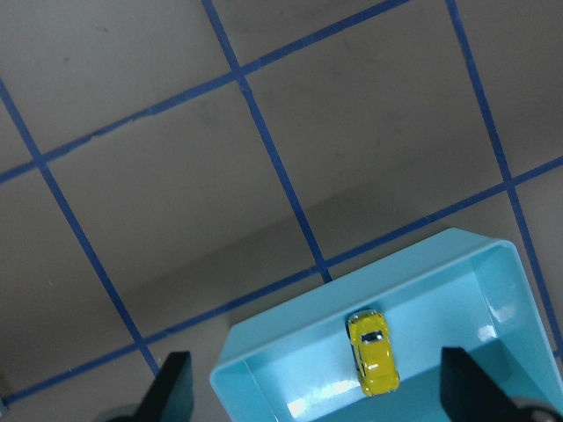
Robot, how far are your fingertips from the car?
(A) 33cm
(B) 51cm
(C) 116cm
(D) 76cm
A
